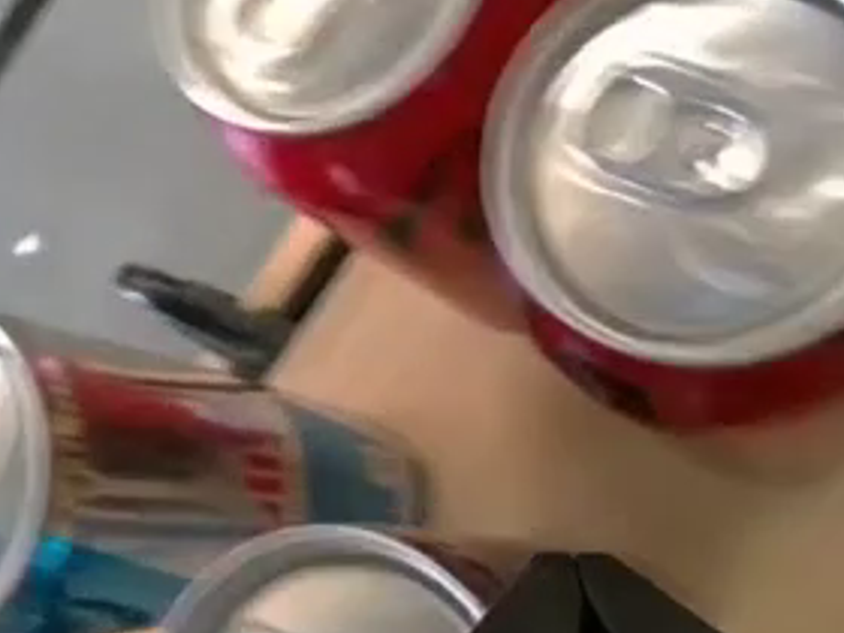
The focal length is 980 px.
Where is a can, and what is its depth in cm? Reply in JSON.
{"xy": [31, 471], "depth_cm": 13.2}
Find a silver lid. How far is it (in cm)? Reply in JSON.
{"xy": [718, 119], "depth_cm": 11.6}
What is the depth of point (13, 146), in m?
1.544
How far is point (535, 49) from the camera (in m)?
0.125
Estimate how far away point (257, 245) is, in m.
1.348
